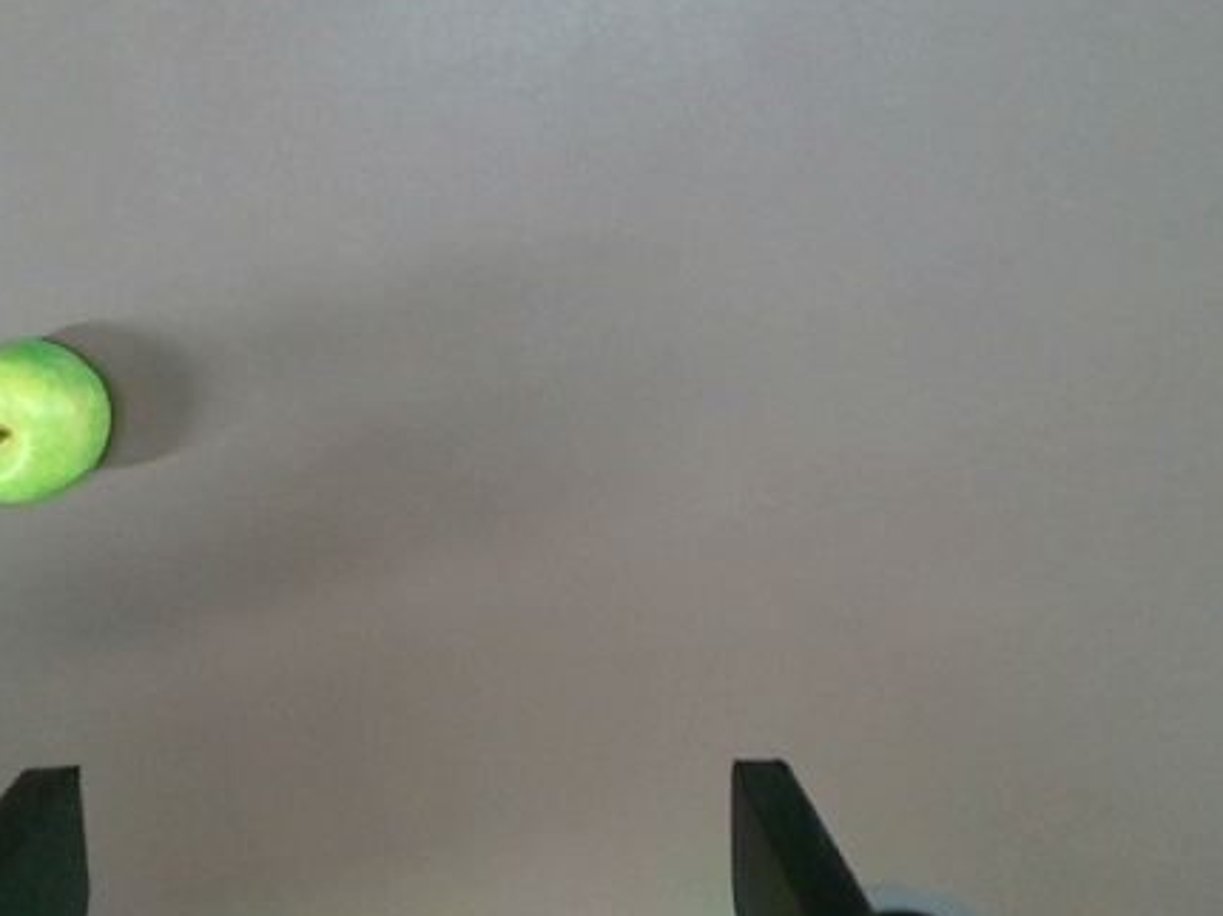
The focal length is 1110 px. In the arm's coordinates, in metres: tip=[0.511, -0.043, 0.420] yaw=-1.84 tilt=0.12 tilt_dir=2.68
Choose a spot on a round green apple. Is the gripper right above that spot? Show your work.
Round green apple: at (24, 413)
Where the gripper would land: (471, 311)
Offset right in the image ≈ -0.210 m
Offset up in the image ≈ -0.036 m
Image right, in the arm's axes = (cos(yaw), sin(yaw)) = (cos(-1.84), sin(-1.84)) = (-0.266, -0.964)
Image up, in the arm's axes = (-sin(yaw), cos(yaw)) = (0.964, -0.266)
Move = offset right × image right + offset up × image up = -0.210 × (-0.266, -0.964) + (-0.036) × (0.964, -0.266) = (0.021, 0.212) m
New position = tip + move = (0.511, -0.043) + (0.021, 0.212) = (0.532, 0.169) m
Length of the move = √(0.021² + 0.212²) = 0.213 m
Lined up (within 0.02 m)? 0.213 ≥ 0.02, so no
